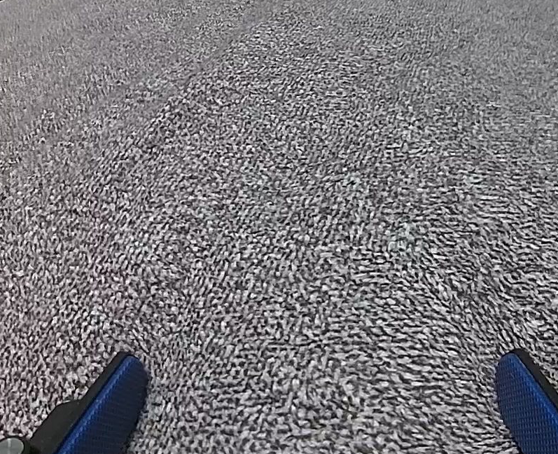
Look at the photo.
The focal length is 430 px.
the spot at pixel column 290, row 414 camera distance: 4.2 inches
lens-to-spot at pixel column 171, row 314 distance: 5.1 inches
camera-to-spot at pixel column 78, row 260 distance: 5.7 inches
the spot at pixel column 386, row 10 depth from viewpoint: 10.2 inches
